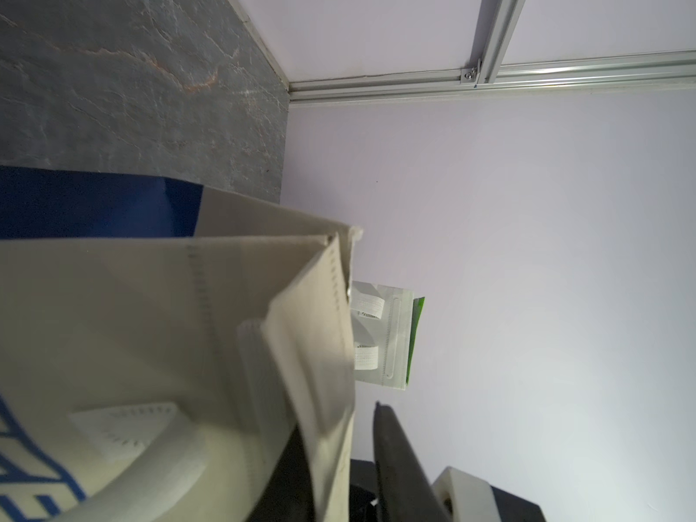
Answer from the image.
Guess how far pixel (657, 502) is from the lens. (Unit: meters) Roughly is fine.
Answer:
0.51 meters
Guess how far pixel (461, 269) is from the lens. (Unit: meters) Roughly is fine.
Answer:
0.58 meters
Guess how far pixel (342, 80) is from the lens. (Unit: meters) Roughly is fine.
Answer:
0.61 meters
